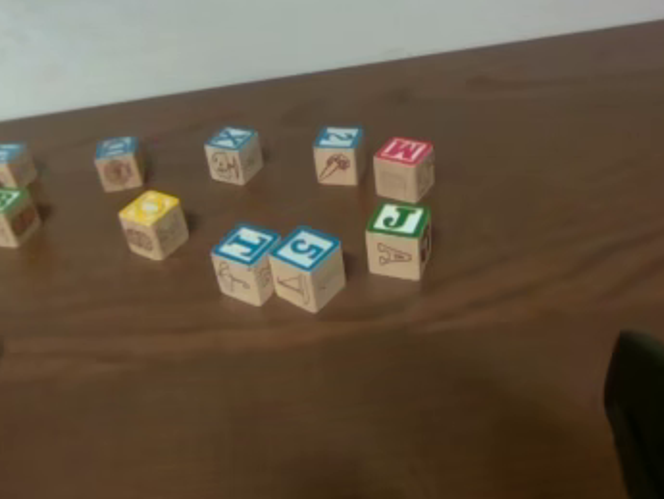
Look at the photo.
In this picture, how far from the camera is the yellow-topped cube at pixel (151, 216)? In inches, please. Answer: Roughly 15.3 in.
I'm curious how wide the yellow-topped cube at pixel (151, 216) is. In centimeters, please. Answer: Roughly 3.9 cm.
